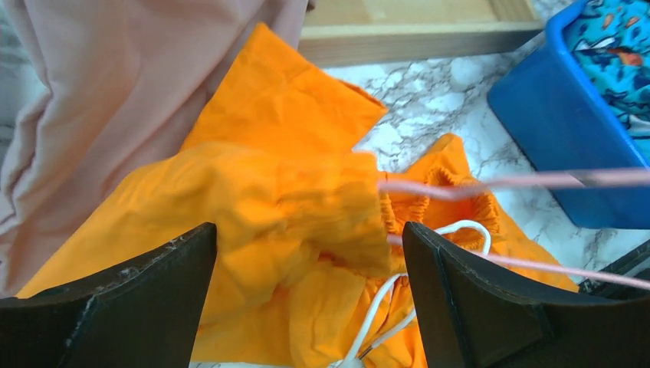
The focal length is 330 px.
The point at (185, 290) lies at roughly 113 mm from the camera.
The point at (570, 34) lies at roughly 392 mm from the camera.
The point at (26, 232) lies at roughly 204 mm from the camera.
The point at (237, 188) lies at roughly 144 mm from the camera.
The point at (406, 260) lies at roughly 143 mm from the camera.
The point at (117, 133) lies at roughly 211 mm from the camera.
